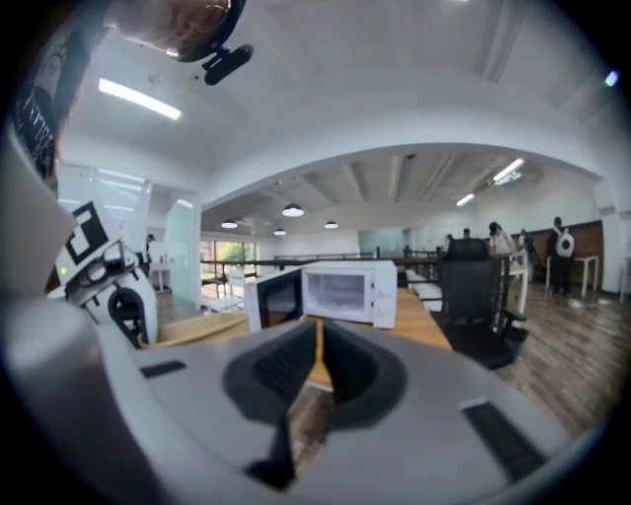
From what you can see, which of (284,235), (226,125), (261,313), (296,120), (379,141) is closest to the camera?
(261,313)

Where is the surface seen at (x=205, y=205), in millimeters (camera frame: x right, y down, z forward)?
(-2409, -969, 2678)

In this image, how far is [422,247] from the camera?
16.995ft

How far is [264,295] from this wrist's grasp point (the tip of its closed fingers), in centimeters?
33.3

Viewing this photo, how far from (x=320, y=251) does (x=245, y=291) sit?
633.5cm

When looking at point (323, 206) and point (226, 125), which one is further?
point (323, 206)

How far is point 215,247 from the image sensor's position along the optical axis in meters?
5.31

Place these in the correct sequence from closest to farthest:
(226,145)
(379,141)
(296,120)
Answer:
(379,141)
(296,120)
(226,145)

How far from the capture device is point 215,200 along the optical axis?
2.50m

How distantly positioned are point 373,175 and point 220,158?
14.288ft

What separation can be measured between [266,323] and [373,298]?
0.42 meters

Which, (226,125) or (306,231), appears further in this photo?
(306,231)

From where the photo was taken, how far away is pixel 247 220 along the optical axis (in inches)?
241.35

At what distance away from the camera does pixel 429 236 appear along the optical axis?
199.42 inches

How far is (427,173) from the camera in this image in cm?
376.4

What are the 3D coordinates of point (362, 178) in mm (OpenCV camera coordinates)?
(1498, -2468, 4646)

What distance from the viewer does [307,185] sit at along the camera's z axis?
4.74 metres

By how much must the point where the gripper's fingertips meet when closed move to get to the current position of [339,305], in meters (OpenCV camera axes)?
(0.104, 0.193, 0.538)

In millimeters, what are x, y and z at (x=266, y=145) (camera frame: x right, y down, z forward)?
(-802, -1647, 1977)

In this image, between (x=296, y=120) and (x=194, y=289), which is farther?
(x=194, y=289)

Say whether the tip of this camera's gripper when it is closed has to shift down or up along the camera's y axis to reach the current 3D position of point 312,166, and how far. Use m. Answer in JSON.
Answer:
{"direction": "up", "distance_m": 1.092}

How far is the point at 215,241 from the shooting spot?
5.26 metres

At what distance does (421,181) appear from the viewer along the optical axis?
4.33 metres

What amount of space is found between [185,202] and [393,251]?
692.0 cm

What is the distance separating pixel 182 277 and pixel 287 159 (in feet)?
10.64

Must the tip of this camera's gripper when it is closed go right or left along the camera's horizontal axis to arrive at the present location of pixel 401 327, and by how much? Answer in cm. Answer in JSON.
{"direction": "right", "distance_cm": 35.2}

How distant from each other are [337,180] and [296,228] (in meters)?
3.19
